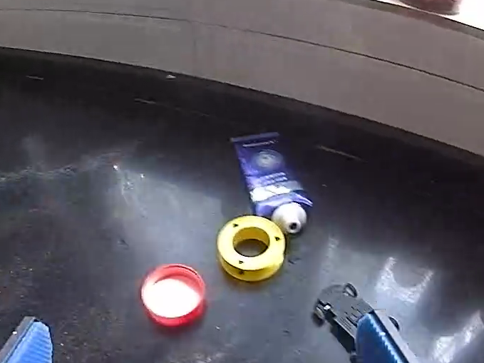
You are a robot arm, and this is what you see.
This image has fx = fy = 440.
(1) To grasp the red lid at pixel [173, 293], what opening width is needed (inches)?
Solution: 2.1 in
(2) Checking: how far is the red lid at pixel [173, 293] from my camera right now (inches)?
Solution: 14.1 in
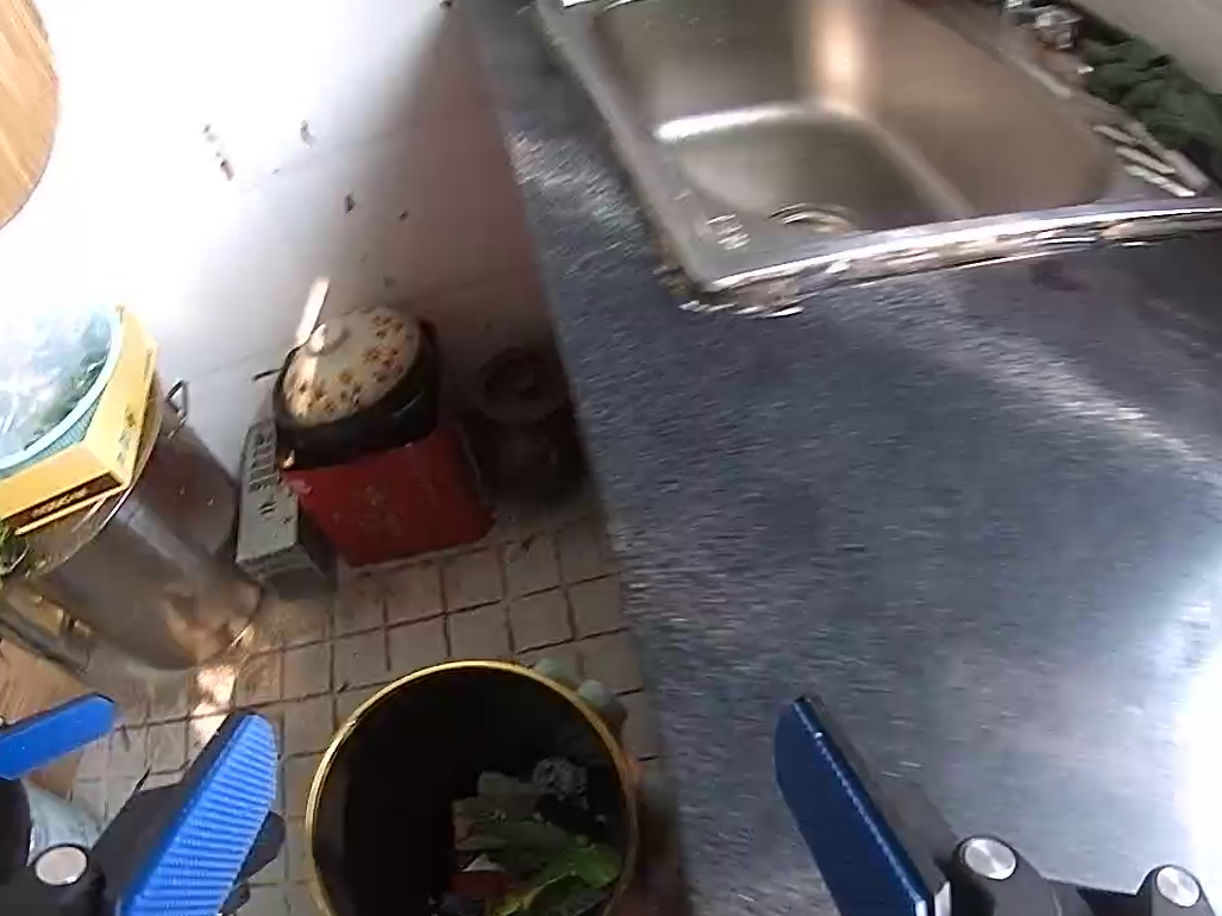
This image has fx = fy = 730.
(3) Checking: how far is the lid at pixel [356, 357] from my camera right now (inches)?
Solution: 39.2 in
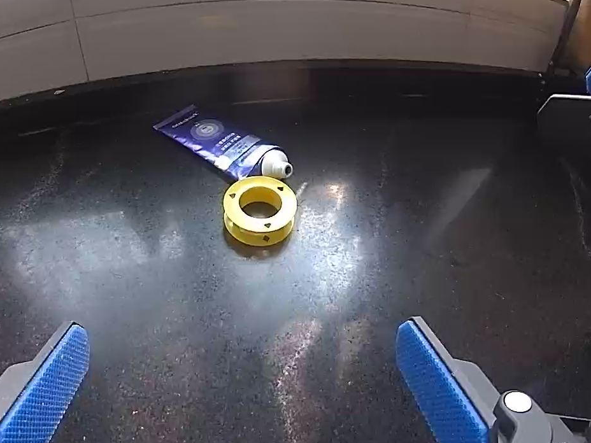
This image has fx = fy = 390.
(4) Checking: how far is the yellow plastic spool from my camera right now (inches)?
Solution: 11.2 in
